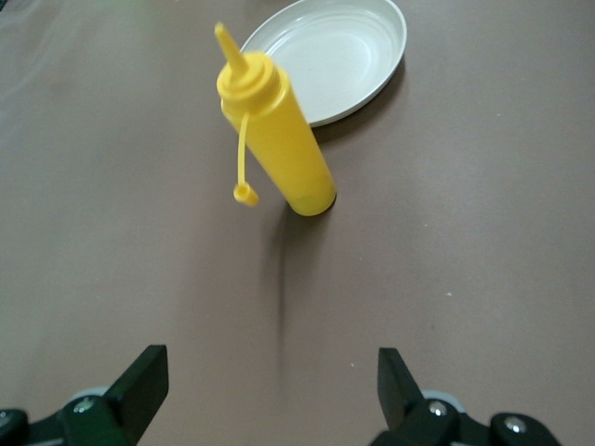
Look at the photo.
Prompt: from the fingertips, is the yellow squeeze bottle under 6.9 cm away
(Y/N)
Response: N

